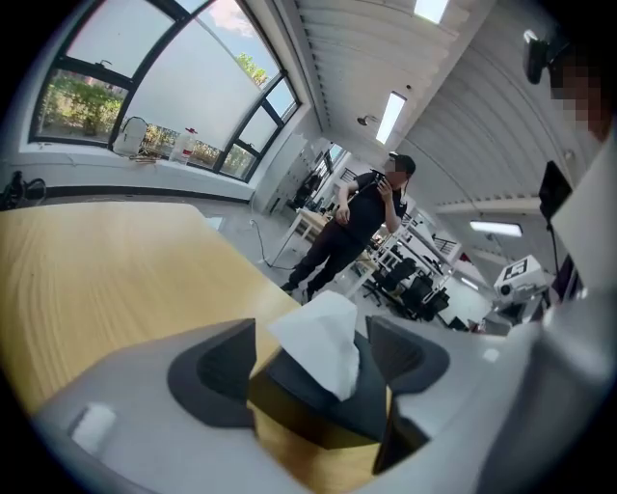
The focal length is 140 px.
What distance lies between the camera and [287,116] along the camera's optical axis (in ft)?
7.857

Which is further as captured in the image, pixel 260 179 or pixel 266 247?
pixel 260 179

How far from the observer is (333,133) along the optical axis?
10.848ft

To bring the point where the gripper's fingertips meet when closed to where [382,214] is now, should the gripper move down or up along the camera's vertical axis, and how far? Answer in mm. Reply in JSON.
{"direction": "up", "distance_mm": 308}

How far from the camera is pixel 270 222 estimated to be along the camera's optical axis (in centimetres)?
284.5

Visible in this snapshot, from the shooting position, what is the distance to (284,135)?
100.00 inches

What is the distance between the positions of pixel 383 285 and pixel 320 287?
171.7 centimetres

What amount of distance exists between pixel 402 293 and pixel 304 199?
3.547m

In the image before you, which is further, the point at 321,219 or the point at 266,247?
the point at 266,247

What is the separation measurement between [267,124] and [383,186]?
266.0cm

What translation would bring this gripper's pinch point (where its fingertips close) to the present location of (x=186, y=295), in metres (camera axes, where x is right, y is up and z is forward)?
(-0.160, -0.006, 0.030)

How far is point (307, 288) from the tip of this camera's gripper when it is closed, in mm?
1449

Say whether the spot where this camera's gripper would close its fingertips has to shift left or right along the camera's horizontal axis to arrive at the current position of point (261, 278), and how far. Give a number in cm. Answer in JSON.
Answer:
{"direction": "left", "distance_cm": 9.8}

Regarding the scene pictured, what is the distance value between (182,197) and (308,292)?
208.5 cm

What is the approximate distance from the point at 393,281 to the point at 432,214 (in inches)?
97.53

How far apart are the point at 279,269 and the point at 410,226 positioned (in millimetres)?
3069

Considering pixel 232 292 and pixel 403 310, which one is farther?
pixel 403 310

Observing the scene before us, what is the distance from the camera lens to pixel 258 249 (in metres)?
1.790

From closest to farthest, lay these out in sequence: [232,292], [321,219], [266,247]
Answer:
[232,292], [321,219], [266,247]

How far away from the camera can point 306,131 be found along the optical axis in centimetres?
284.6

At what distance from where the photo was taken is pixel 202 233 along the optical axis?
248 mm

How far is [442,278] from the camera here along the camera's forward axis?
10.178 feet

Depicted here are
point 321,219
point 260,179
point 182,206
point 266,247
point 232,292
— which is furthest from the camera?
point 260,179

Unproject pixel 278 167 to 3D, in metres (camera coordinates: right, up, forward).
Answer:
(-0.673, 1.618, 2.699)

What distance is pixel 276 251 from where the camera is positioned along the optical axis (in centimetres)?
159.1

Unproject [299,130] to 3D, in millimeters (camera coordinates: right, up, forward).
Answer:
(-258, 2517, 2648)

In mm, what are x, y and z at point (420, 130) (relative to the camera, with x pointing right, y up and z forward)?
(1692, 1801, 1562)
